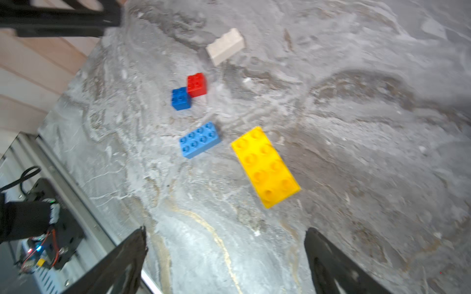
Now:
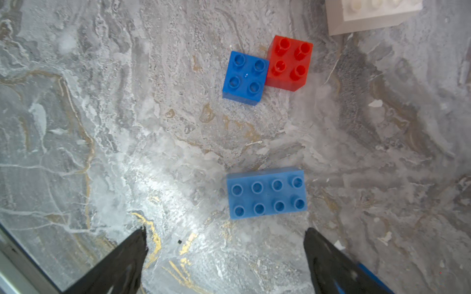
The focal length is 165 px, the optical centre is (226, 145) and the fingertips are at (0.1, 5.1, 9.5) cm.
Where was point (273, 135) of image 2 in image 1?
[202, 116]
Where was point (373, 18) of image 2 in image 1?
[224, 51]
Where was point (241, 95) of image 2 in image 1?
[179, 103]
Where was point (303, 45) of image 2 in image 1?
[198, 74]
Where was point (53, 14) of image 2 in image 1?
[114, 111]
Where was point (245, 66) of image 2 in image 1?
[177, 92]
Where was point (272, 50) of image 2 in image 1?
[187, 82]
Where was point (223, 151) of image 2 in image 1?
[181, 132]
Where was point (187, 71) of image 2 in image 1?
[161, 107]
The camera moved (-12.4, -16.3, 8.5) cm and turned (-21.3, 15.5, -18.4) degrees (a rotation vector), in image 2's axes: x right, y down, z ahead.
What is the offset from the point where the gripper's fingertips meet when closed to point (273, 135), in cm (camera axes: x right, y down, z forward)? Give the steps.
Match in image 1: (202, 116)
Lens distortion: small
With the camera's turn undone = (202, 116) rotated by (21.3, -15.5, 18.4) degrees = (170, 23)
Disparity in y = 23 - 135 = -112 px
Pixels from centre = 23 - 145 = -122 px
Depth = (focal length · move down - pixels from centre · move ahead) / disparity = (165 · (-16.3) - (-122) · 8.5) / (-112) = (-2689.5 - (-1037)) / (-112) = -1652.5 / (-112) = 14.8 cm
Right of the camera = (x - centre x) · depth / focal length = (273 - 226) · 14.8 / 165 = 4.2 cm
Down from the camera = (y - centre y) · depth / focal length = (135 - 145) · 14.8 / 165 = -0.9 cm
From the fingertips = (right, down, depth) - fingertips = (4.2, -0.9, 14.8) - (0.1, 5.1, 9.5) = (4.1, -6.0, 5.3) cm
Between the fingers? no
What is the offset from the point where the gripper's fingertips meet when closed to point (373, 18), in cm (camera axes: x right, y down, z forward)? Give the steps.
Match in image 1: (224, 51)
Lens distortion: small
With the camera's turn undone = (224, 51) rotated by (21.3, -15.5, 18.4) degrees = (224, -62)
Disparity in x = 224 - 373 = -149 px
Pixels from centre = 224 - 226 = -2 px
Depth = (focal length · move right - pixels from centre · move ahead) / disparity = (165 · (-12.4) - (-2) · 8.5) / (-149) = (-2046 - (-17)) / (-149) = -2029 / (-149) = 13.6 cm
Right of the camera ≈ 12.3 cm
Down from the camera ≈ -9.8 cm
From the fingertips = (right, down, depth) - fingertips = (12.3, -9.8, 13.6) - (0.1, 5.1, 9.5) = (12.2, -14.9, 4.1) cm
Between the fingers? no
